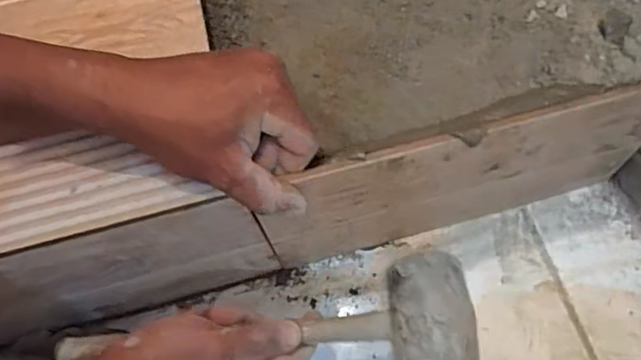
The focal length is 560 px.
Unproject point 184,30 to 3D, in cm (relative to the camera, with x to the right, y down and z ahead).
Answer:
(-9.7, -10.7, 40.3)

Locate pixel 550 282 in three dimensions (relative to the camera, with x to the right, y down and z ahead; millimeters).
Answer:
(208, 93, 500)

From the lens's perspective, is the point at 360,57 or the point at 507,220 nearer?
the point at 360,57

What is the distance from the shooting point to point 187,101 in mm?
313

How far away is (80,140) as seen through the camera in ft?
1.218

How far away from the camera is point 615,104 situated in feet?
1.225

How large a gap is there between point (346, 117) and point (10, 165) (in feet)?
0.732

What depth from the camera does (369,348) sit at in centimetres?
48.9

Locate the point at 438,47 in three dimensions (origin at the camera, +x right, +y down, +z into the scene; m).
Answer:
(0.091, -0.103, 0.425)

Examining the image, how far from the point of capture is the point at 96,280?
42.4cm

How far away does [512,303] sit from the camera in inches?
19.50

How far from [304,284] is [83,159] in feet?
0.764

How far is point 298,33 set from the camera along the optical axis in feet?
1.438

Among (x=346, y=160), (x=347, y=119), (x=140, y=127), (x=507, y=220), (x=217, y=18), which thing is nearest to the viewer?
(x=140, y=127)

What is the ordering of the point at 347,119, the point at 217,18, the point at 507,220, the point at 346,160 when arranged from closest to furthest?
1. the point at 346,160
2. the point at 347,119
3. the point at 217,18
4. the point at 507,220

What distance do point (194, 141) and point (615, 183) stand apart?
1.351 feet

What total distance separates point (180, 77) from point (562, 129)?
10.24 inches

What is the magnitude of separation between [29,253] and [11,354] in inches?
7.14

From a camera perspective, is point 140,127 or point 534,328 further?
point 534,328

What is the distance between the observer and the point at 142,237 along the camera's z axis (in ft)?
1.248

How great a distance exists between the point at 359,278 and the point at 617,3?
0.316m

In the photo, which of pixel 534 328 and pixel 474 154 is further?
pixel 534 328

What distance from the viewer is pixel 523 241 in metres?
0.519
